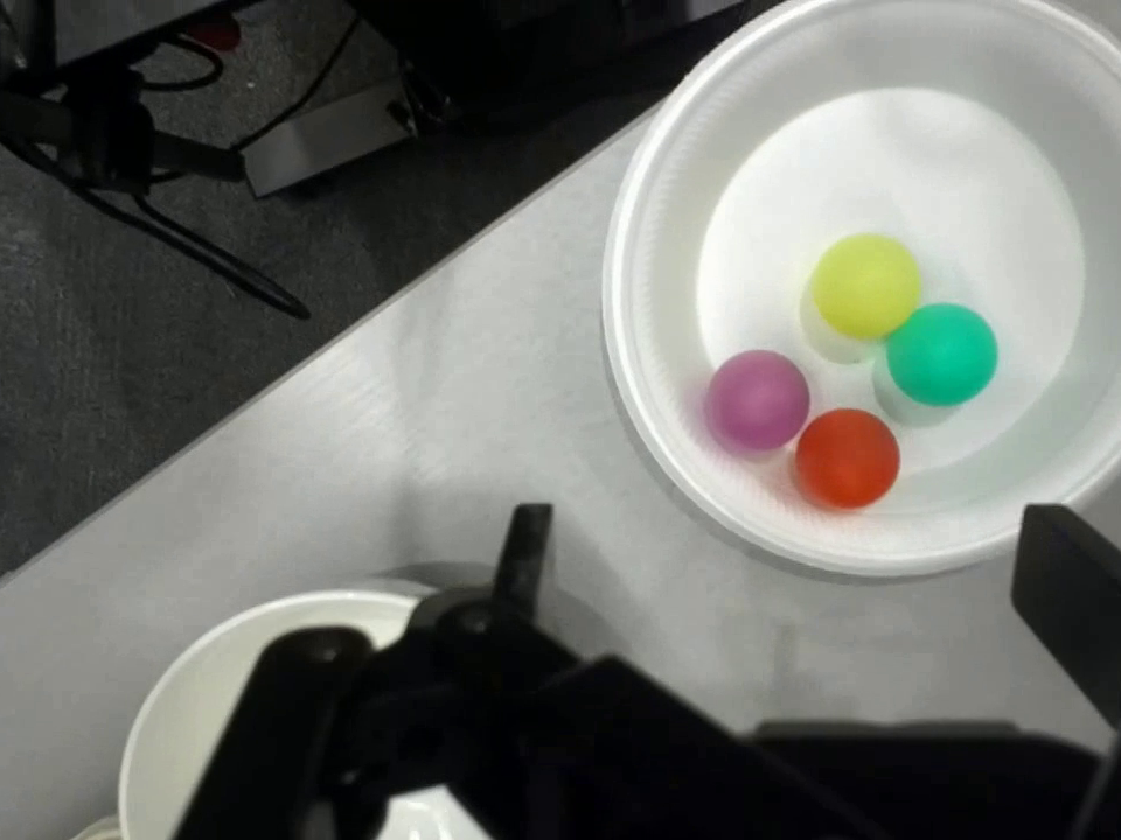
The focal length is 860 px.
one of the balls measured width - 39 millimetres
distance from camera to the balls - 316 millimetres
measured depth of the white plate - 336 millimetres
